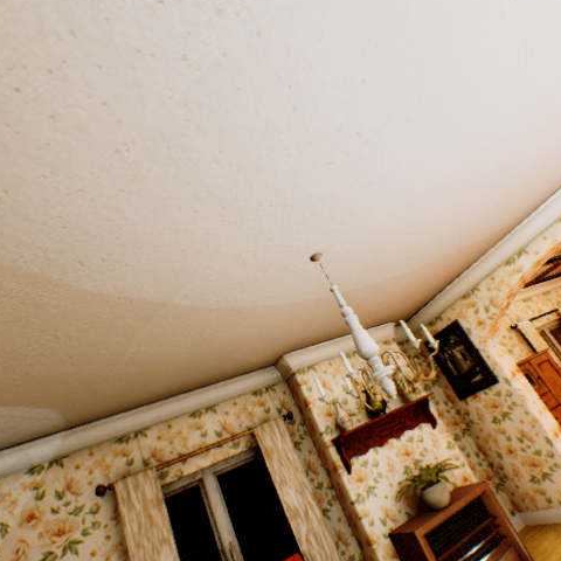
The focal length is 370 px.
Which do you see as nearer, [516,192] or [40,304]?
[40,304]

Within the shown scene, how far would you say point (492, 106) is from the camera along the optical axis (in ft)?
7.55

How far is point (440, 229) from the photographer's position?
352 cm

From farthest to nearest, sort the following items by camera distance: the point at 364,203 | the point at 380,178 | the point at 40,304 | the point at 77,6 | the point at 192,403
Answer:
the point at 192,403
the point at 364,203
the point at 380,178
the point at 40,304
the point at 77,6

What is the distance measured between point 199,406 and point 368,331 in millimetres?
2571

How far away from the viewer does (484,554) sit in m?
3.78

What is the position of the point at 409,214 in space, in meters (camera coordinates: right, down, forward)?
(1.05, -0.53, 3.02)

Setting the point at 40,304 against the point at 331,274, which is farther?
the point at 331,274

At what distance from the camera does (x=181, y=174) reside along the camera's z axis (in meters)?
1.78

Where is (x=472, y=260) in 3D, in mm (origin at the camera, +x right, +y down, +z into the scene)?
(2489, -255, 4758)

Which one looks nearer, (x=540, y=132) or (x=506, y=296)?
(x=540, y=132)

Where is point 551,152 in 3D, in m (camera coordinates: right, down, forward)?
(2.28, -1.07, 3.13)

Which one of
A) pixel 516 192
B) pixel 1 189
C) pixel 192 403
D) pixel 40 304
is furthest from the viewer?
pixel 192 403

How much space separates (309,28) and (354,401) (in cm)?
428

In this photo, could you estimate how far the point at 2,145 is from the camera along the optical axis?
1.37 m

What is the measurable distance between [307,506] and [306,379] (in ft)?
4.75

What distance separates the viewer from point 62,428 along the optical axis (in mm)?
3810

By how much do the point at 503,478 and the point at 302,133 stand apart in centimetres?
562

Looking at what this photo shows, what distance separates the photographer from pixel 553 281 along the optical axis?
8.39 meters

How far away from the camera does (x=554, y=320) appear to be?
779 cm

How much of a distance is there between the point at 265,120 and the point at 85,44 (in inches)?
28.9

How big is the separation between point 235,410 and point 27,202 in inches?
142

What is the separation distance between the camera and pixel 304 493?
4141 millimetres
